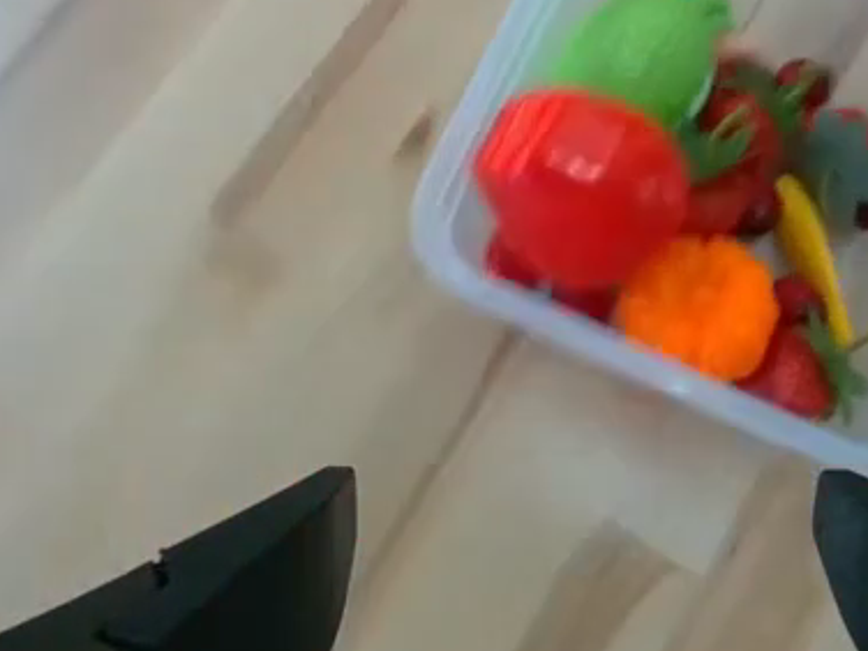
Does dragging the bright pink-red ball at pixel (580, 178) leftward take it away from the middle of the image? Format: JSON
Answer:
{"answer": "no"}
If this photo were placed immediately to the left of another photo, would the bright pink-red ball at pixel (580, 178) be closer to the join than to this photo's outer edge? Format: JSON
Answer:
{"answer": "yes"}
